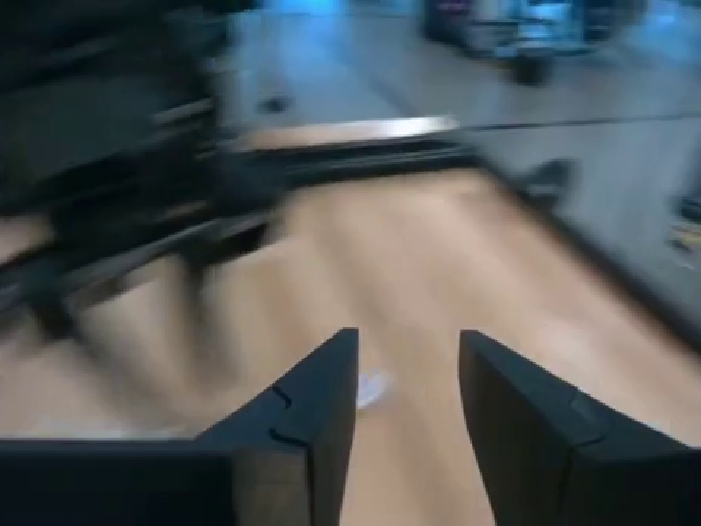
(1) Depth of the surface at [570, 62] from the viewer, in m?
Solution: approximately 4.433 m
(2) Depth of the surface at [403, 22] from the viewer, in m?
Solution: approximately 5.185 m
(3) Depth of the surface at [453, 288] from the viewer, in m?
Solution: approximately 0.436 m
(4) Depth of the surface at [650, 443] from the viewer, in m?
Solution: approximately 0.058 m
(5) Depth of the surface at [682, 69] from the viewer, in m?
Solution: approximately 4.347 m
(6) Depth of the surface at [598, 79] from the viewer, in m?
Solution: approximately 4.057 m
